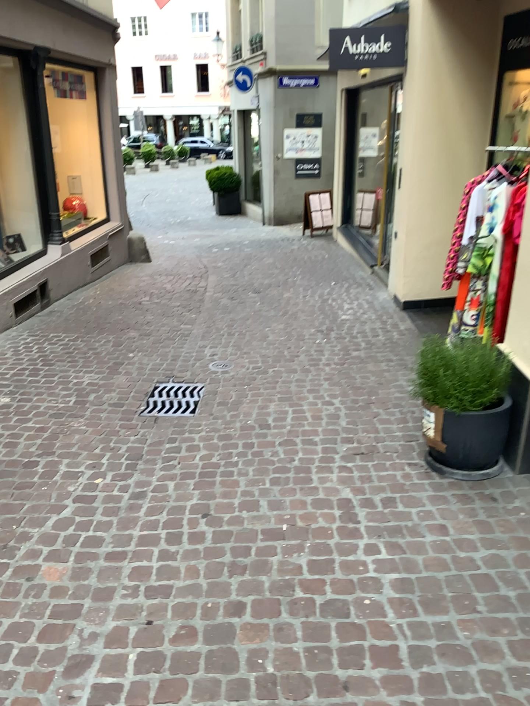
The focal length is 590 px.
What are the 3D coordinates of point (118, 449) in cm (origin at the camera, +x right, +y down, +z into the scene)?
(-84, 60, 338)

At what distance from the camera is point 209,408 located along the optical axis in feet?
13.1

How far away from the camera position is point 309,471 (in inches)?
122

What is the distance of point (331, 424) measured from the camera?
3.66 m

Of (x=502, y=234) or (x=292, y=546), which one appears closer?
(x=292, y=546)

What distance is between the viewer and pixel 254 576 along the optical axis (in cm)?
230

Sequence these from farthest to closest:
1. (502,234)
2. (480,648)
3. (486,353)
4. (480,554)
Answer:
(502,234)
(486,353)
(480,554)
(480,648)

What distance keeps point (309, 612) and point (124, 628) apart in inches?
25.7

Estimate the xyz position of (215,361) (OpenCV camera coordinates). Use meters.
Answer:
(-0.40, 0.13, 4.86)

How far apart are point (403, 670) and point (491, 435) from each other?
4.41 ft

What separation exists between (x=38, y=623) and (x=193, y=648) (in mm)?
576

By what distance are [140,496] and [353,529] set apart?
1049 millimetres

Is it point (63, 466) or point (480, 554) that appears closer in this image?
point (480, 554)

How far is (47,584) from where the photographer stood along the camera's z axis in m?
2.26

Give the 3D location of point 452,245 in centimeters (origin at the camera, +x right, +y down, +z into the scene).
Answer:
(112, -59, 348)

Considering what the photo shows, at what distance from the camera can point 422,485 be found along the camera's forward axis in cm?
289

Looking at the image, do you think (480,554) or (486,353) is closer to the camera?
(480,554)

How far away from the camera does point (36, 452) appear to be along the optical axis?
330cm

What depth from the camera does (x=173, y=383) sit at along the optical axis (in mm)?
4402

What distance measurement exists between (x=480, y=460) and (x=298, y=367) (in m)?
1.99

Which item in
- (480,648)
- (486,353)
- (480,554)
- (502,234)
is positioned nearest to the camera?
(480,648)

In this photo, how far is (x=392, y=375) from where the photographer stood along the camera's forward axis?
4.40 metres

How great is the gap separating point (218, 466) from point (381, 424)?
3.52ft
